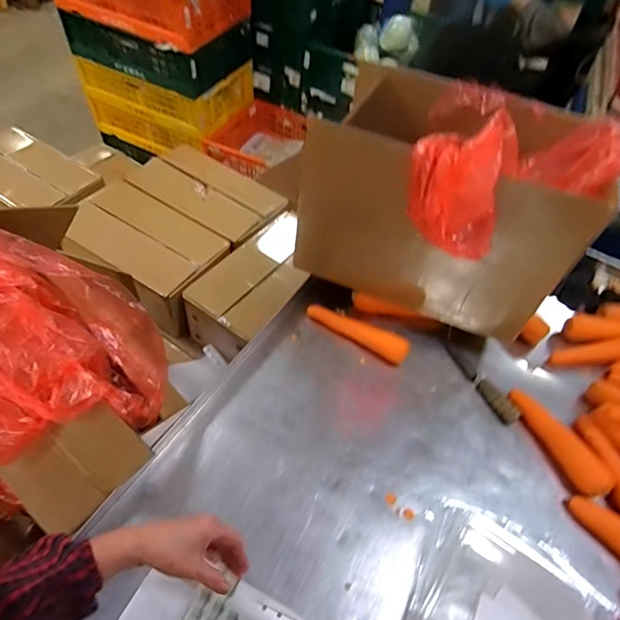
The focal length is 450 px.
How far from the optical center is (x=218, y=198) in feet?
4.240

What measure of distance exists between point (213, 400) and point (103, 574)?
1.039 feet

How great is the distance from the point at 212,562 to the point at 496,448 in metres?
0.484

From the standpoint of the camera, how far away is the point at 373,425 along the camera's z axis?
0.734 meters

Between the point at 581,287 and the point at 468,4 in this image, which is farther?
the point at 468,4

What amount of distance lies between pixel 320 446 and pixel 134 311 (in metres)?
0.366

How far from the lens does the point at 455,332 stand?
86.5 cm

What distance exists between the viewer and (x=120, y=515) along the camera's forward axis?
0.611m

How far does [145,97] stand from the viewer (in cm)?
175.9

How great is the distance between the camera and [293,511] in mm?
635

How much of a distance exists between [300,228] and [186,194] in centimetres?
60.2

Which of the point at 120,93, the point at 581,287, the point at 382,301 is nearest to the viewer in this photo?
the point at 382,301

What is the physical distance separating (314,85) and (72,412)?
1677mm

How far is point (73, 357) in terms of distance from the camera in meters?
0.561

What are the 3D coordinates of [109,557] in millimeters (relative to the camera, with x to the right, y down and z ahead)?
(-207, 256, 437)

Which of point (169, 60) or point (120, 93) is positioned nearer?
point (169, 60)

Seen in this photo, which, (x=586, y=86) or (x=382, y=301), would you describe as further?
(x=586, y=86)

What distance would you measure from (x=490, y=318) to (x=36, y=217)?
0.773 meters

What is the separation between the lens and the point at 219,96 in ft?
5.712

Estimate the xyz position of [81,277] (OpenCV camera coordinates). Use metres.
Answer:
(-0.337, -0.045, 0.657)

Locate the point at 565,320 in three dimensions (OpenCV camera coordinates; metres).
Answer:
(0.512, 0.026, 0.905)

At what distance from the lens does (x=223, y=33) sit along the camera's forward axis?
1.623 metres

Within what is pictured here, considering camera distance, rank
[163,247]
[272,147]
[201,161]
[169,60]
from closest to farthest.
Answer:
[163,247] < [201,161] < [169,60] < [272,147]
